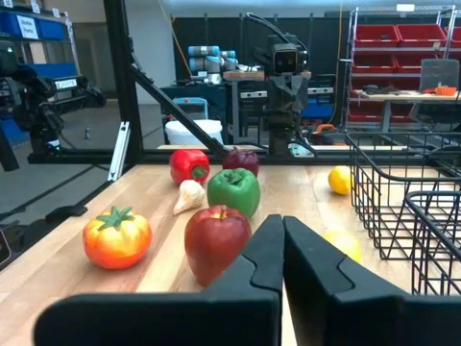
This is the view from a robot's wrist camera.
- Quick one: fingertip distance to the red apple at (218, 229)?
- about 22.2 centimeters
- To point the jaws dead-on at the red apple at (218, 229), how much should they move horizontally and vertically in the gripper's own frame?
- left by 4.9 centimeters / down by 11.0 centimeters
